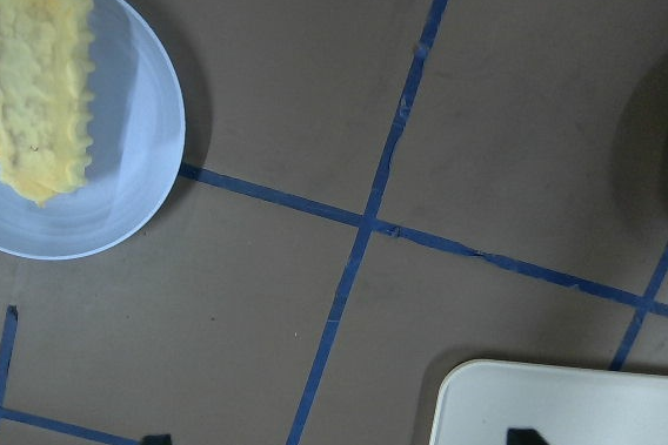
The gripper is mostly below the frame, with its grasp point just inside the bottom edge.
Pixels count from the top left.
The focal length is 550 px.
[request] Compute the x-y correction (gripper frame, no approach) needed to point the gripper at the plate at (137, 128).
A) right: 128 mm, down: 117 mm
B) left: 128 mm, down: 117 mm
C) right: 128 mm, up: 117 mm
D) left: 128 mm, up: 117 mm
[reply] D
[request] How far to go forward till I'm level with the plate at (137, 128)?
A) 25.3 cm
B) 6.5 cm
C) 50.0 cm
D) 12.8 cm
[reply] A
